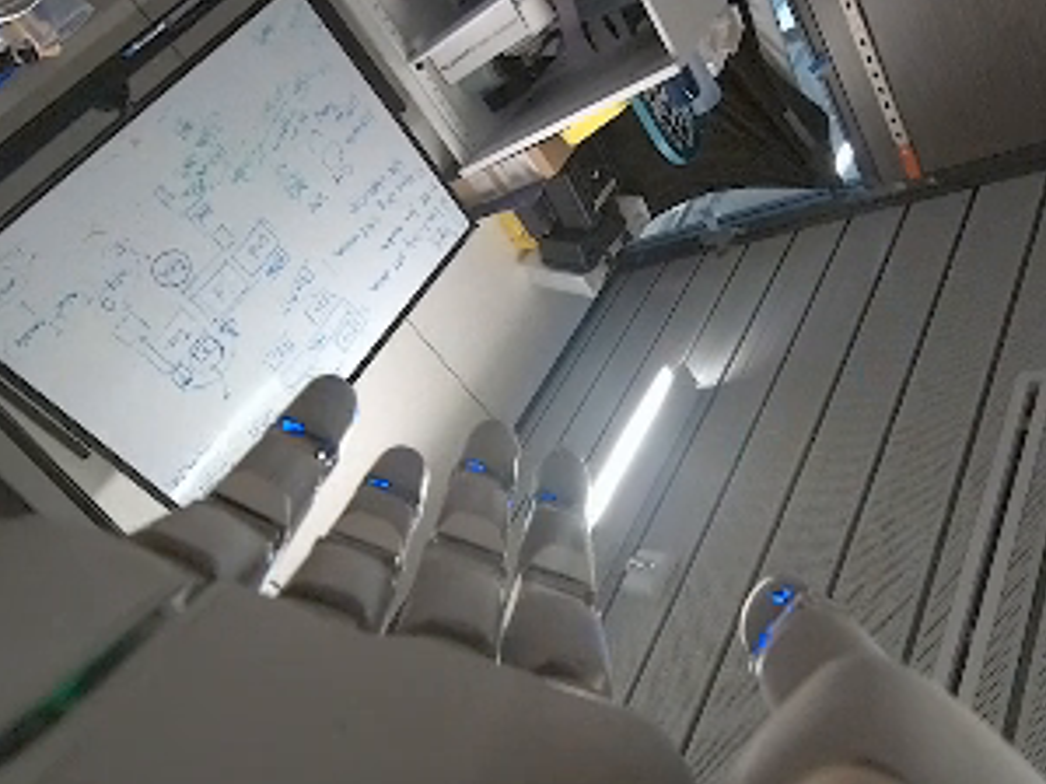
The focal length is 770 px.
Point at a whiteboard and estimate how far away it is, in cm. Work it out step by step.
Pixel: (211, 208)
Endpoints: (58, 404), (392, 116)
Size in pixels = √((392 − 58)² + (404 − 116)²) = 441 px
Real size ≈ 105.8 cm
Depth = focal length × real size ÷ size in pixels = 770 × 105.8 ÷ 441 = 184.7 cm
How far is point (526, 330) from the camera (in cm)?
269.6
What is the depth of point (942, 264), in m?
2.037
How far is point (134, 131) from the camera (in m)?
1.727
